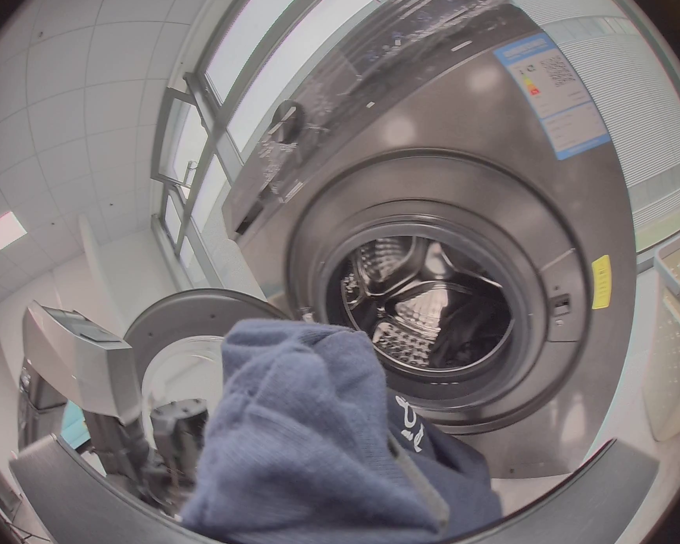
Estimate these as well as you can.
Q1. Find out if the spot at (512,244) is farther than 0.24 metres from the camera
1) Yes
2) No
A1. 2) No

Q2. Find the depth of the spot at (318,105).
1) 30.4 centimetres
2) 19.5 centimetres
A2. 2) 19.5 centimetres

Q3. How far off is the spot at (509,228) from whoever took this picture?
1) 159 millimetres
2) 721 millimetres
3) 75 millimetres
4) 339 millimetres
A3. 1) 159 millimetres

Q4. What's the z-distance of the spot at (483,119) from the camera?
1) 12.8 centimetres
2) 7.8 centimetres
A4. 1) 12.8 centimetres

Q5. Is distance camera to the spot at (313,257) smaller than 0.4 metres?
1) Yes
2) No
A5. 1) Yes

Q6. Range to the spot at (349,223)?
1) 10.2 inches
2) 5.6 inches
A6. 1) 10.2 inches

